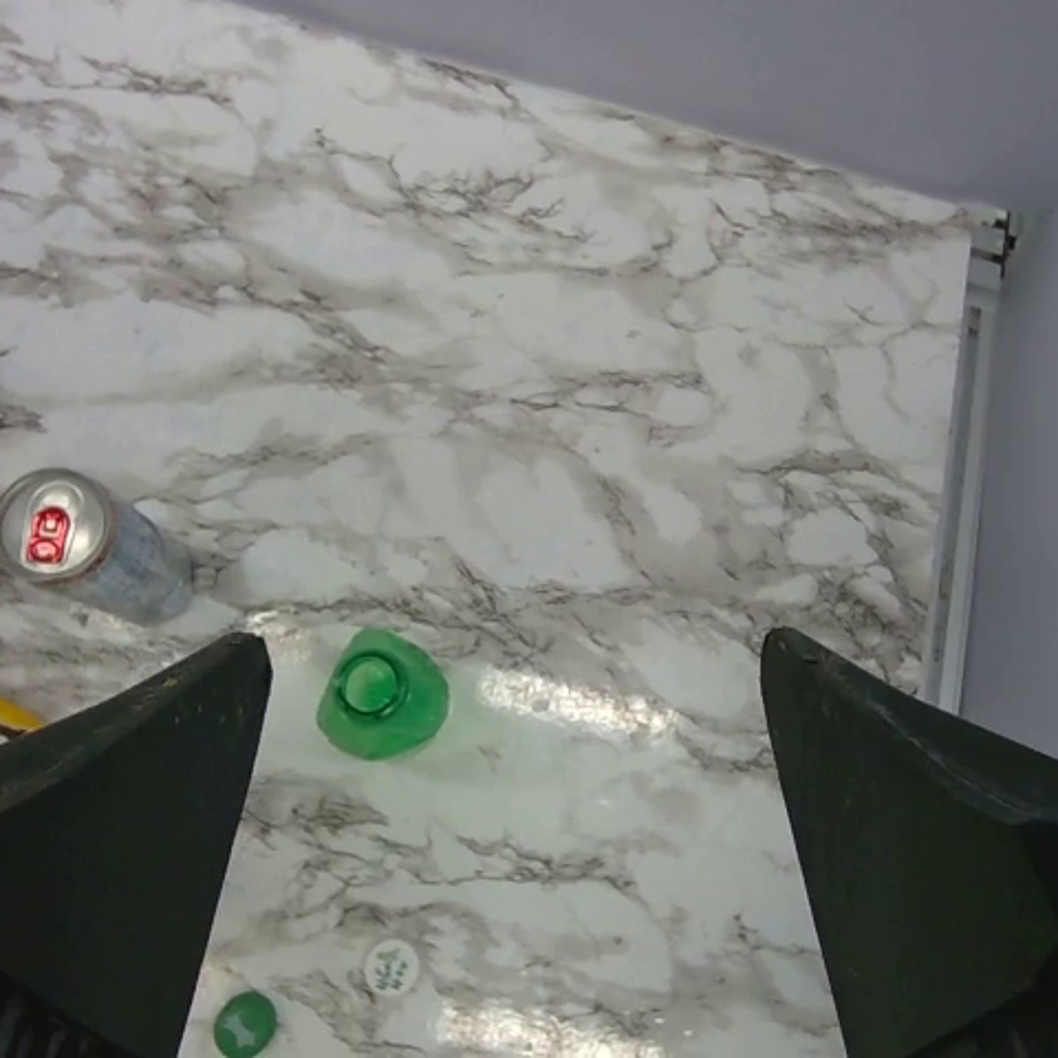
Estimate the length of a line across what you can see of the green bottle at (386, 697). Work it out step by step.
Real span ≈ 5.4 cm
Edges: (359, 754), (412, 647)
Span in pixels = √((412 - 359)² + (754 - 647)²) = 119 px
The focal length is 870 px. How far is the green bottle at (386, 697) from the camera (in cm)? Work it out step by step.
Depth = focal length · real span / span in pixels = 870 · 5.4 / 119 = 39.5 cm
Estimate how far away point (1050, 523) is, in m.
0.528
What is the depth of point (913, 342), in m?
0.587
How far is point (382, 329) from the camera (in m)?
0.550
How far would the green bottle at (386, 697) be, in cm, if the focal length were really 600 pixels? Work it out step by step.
Depth = focal length · real span / span in pixels = 600 · 5.4 / 119 = 27.2 cm
